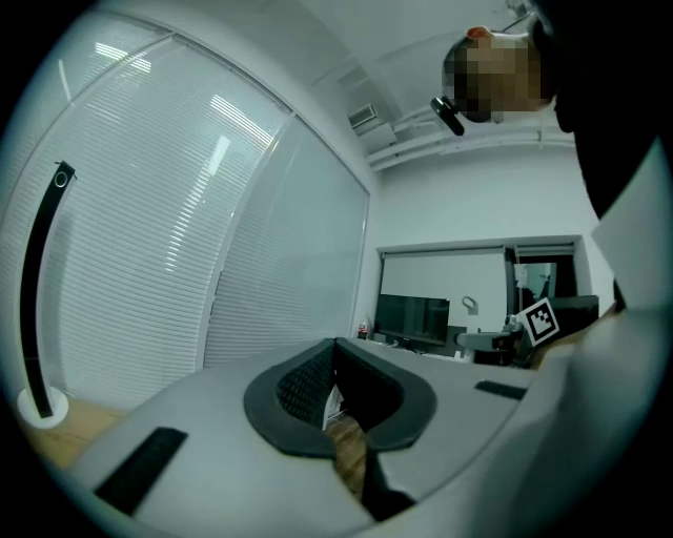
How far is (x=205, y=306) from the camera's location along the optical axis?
56.1 centimetres

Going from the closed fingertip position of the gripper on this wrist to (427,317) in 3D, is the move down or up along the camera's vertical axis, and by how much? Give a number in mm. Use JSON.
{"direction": "down", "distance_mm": 344}

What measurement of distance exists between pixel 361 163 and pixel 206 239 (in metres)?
1.68

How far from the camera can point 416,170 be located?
1.67m

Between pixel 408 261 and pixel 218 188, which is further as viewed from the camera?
pixel 408 261

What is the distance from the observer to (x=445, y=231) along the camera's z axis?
130.7 cm

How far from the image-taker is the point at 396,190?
1.78 meters

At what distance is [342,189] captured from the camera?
4.363 ft

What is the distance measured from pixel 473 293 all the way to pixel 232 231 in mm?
1822

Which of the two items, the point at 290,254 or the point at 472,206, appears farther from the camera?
the point at 472,206

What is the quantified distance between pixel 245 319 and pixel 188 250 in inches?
16.33

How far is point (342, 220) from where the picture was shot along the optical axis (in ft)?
4.32

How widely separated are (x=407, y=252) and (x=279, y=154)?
1.51 metres

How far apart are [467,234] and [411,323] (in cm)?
94.5

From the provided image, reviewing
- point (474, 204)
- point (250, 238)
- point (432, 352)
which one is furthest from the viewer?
point (474, 204)

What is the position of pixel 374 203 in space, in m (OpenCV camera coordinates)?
(0.488, -0.753, 1.778)

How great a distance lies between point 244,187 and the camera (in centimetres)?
69.8

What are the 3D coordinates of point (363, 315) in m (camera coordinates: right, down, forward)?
(0.293, 0.494, 1.519)

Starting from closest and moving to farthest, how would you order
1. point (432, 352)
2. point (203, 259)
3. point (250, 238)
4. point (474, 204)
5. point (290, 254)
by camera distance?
1. point (203, 259)
2. point (250, 238)
3. point (290, 254)
4. point (432, 352)
5. point (474, 204)

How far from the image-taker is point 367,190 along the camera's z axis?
65.17 inches

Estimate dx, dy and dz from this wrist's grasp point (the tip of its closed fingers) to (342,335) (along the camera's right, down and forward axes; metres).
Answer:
(0.065, 0.550, 1.192)

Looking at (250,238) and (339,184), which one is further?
(339,184)

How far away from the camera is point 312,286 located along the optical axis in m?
1.06

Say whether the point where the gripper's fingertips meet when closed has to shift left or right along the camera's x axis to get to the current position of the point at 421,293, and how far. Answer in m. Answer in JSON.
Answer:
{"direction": "right", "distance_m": 0.854}

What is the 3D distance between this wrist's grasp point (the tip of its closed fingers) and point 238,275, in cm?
74.5

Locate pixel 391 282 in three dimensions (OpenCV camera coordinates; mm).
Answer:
(633, 174, 1668)

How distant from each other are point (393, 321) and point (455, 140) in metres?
1.94
